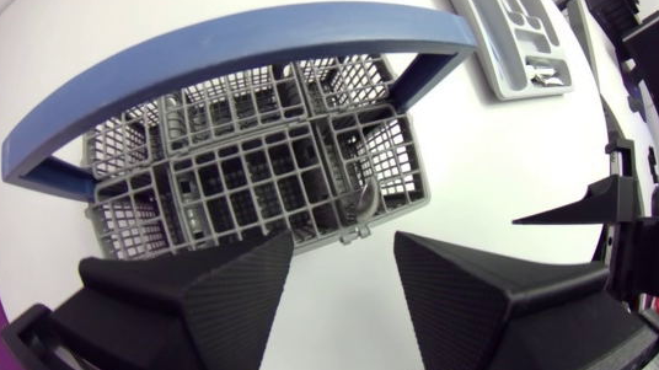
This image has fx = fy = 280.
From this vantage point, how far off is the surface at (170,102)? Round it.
approximately 15 centimeters
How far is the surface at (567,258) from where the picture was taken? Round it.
approximately 37 centimeters
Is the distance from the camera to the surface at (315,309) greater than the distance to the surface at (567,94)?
no
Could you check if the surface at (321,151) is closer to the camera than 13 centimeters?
no
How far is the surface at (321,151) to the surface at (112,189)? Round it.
approximately 14 centimeters
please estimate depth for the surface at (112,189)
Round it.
approximately 14 centimeters
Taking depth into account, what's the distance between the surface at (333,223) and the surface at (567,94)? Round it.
approximately 61 centimeters
